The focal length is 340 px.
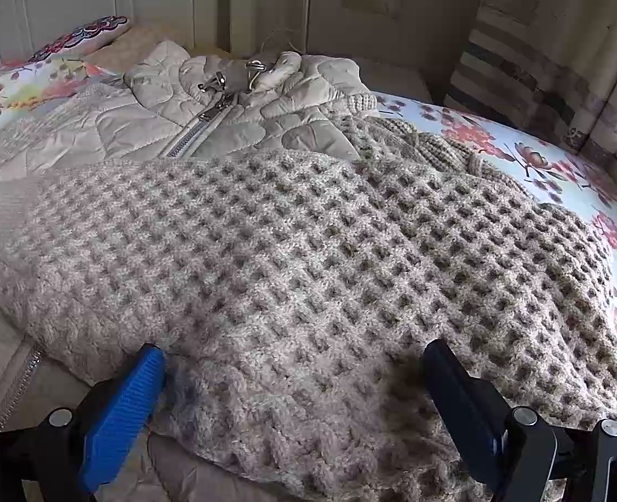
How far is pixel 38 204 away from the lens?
6.21 inches

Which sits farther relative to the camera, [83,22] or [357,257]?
[83,22]

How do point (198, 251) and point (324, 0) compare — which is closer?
point (198, 251)

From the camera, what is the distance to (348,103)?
25.9 cm

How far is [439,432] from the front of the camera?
0.09 meters

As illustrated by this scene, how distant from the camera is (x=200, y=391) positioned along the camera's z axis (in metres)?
0.09

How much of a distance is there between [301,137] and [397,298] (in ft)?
0.44

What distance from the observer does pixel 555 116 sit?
460mm

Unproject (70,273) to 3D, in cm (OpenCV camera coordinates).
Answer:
(-10.6, 1.0, 12.4)

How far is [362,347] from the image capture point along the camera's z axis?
0.376 ft

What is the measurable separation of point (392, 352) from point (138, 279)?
0.10 meters

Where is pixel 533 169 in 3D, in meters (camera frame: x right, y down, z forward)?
(0.229, -0.083, 0.284)

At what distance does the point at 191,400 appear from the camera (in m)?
0.09

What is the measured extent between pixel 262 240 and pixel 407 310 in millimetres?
65

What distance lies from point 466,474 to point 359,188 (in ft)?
0.45

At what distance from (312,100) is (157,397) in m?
0.23

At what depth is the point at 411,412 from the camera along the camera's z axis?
0.322 feet

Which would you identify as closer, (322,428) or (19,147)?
(322,428)

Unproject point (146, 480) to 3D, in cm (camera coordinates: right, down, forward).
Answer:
(-5.1, 7.3, 8.0)

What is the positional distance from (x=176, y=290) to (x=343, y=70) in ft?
0.82

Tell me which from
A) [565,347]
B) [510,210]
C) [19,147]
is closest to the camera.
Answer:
[565,347]

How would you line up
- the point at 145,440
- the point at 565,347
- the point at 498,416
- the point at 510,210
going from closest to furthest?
1. the point at 498,416
2. the point at 145,440
3. the point at 565,347
4. the point at 510,210

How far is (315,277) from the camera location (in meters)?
0.13
